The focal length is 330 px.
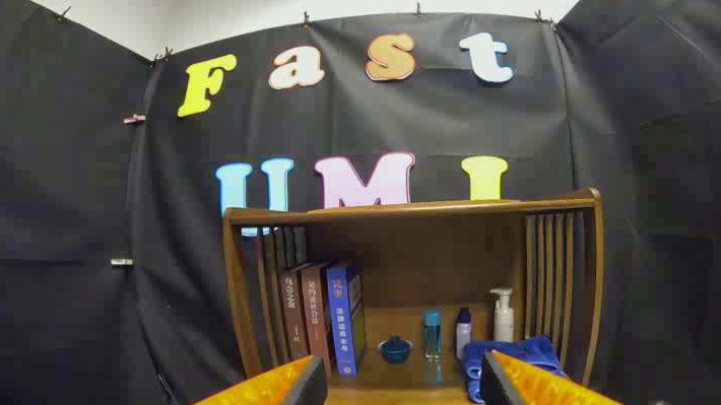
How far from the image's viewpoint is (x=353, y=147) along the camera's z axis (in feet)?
3.763

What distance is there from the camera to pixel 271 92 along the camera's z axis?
4.038 feet

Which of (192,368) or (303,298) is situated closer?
(303,298)

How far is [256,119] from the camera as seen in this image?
48.33 inches

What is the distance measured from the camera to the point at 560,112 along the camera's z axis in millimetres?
1052

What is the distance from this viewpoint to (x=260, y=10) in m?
1.296

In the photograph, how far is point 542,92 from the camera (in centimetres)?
106.9

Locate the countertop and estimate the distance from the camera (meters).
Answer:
(396,398), 0.523 meters

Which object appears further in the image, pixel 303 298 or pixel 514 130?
pixel 514 130

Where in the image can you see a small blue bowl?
(395, 348)

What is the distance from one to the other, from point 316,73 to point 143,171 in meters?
0.909

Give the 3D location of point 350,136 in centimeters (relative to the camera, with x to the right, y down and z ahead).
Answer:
(-3.8, -26.7, 115.5)

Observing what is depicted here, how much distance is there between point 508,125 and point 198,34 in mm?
1552

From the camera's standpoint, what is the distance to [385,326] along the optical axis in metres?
0.822

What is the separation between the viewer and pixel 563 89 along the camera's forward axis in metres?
1.055

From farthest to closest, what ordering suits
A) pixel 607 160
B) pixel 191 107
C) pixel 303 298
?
pixel 191 107 → pixel 607 160 → pixel 303 298

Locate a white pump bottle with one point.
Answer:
[502,314]

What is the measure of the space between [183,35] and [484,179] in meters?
1.701

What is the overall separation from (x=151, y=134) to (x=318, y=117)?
2.727 feet

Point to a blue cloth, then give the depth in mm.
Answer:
[537, 354], 533 mm

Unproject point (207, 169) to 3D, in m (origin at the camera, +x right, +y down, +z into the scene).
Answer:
(-0.619, -0.161, 1.241)
